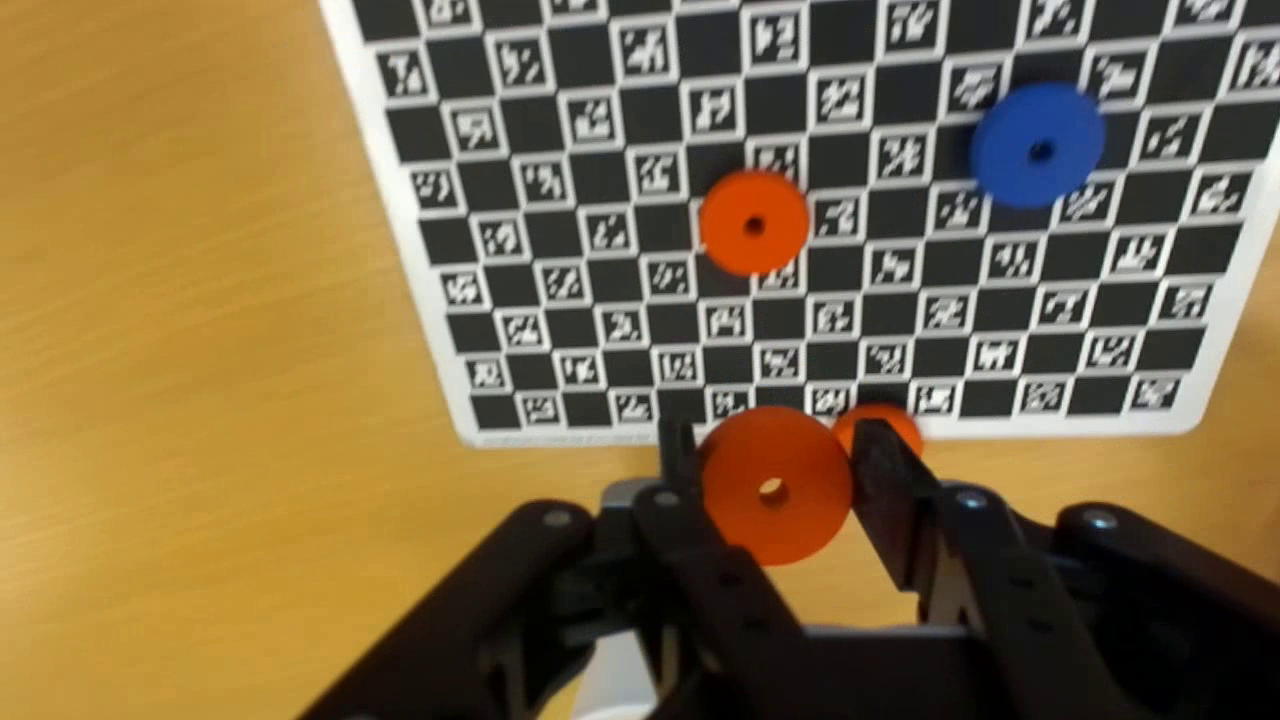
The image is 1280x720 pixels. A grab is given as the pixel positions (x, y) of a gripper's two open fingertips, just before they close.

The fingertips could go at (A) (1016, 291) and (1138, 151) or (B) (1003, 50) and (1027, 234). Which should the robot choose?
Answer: B

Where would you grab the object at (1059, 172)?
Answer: [[954, 212], [1115, 60]]

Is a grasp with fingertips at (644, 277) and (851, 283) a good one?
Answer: No

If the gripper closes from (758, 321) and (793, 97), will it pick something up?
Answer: Yes

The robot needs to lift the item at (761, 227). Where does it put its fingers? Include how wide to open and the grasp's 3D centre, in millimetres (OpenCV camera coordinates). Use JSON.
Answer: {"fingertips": [[670, 225], [839, 208]], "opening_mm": 57, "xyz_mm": [38, -50, 252]}

